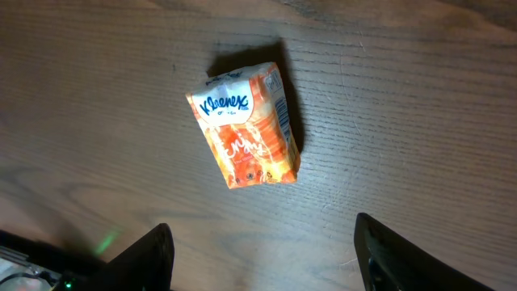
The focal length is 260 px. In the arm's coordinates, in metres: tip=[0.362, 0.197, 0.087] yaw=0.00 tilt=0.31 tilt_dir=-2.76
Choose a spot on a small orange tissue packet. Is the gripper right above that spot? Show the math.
Small orange tissue packet: at (237, 102)
Going straight down, the gripper lands at: (293, 139)
Error right in the image ≈ -0.030 m
Error up in the image ≈ 0.025 m
Image right, in the arm's axes = (cos(yaw), sin(yaw)) = (cos(0.00), sin(0.00)) = (1.000, 0.000)
Image up, in the arm's axes = (-sin(yaw), cos(yaw)) = (0.000, 1.000)
Move = error right * image right + error up * image up = -0.030 * (1.000, 0.000) + 0.025 * (0.000, 1.000) = (-0.030, 0.025) m
Target = tip + move = (0.362, 0.197) + (-0.030, 0.025) = (0.332, 0.222) m
Length of the move = sqrt((-0.030)^2 + 0.025^2) = 0.039 m
Lined up (within 0.02 m)? 0.039 >= 0.02, so no
